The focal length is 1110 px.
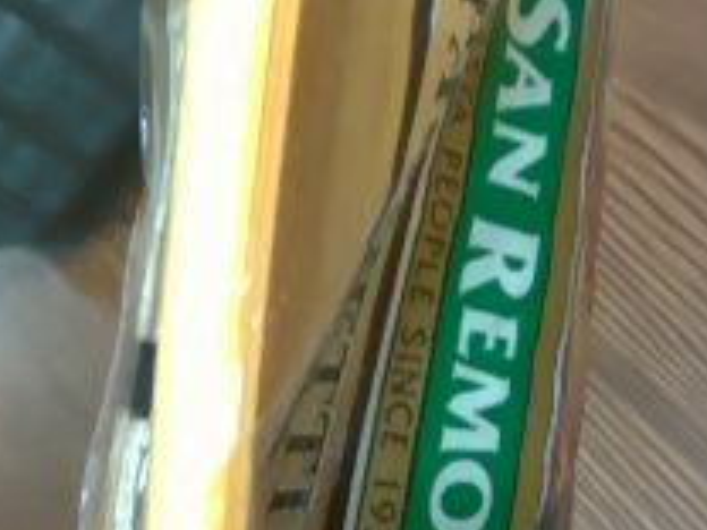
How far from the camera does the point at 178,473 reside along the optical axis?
88mm

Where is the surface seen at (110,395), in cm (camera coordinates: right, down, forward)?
(-10.4, 5.6, 46.2)

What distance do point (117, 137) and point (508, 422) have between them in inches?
14.54

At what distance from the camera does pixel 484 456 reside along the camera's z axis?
0.112 m

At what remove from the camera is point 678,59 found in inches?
15.88

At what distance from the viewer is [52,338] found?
1.608 ft

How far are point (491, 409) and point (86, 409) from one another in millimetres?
379

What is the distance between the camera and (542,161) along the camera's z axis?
11.5 cm

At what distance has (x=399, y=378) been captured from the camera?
10.5cm

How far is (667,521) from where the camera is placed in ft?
1.142

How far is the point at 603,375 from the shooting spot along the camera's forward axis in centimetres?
37.4

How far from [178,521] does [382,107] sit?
4.0 cm

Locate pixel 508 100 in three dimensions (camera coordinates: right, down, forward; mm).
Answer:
(15, -16, 112)

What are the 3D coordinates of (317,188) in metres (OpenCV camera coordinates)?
(-0.003, -0.006, 0.094)

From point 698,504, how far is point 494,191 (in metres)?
0.262

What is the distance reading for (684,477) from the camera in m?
0.351
